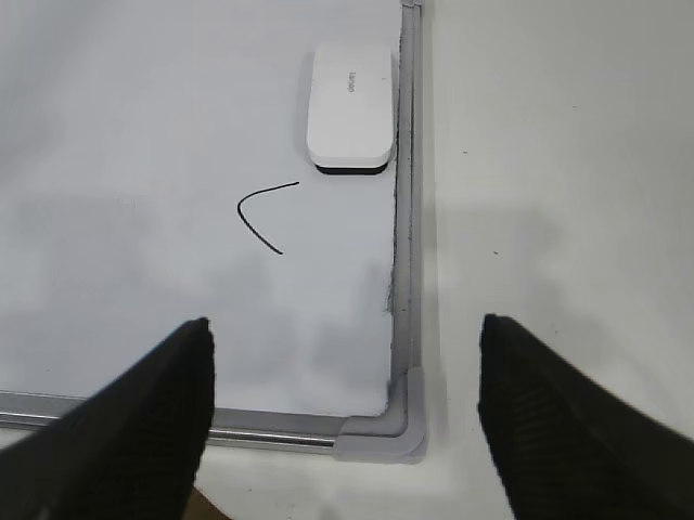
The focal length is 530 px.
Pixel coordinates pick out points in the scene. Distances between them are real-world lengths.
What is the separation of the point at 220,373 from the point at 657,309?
0.273 meters

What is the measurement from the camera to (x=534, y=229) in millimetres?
374

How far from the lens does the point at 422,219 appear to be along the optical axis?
38.0cm

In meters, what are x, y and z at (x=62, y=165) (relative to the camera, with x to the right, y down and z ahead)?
(-0.214, -0.056, 0.400)

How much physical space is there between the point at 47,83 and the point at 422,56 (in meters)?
0.324

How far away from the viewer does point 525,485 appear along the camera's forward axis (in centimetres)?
9.5

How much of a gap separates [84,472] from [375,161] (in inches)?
12.68

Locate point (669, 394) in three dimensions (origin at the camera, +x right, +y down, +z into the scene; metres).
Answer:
(0.184, 0.089, 0.308)

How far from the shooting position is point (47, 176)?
39.4 cm

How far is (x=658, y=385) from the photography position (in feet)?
1.023

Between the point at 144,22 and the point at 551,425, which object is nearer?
the point at 551,425

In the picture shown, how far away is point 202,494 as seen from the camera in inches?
11.13

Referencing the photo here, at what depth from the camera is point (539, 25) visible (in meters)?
0.506

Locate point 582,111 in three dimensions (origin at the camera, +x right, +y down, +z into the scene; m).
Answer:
(0.192, -0.106, 0.440)

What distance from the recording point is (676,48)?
48.4 cm

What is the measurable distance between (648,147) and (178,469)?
43.0cm

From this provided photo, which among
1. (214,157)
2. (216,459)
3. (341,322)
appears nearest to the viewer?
(216,459)

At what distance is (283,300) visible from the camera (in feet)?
1.094

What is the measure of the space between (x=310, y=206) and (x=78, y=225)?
0.159 meters

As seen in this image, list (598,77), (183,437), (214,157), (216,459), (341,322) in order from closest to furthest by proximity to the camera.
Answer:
(183,437)
(216,459)
(341,322)
(214,157)
(598,77)

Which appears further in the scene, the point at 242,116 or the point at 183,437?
the point at 242,116

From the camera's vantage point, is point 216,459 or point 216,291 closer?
point 216,459
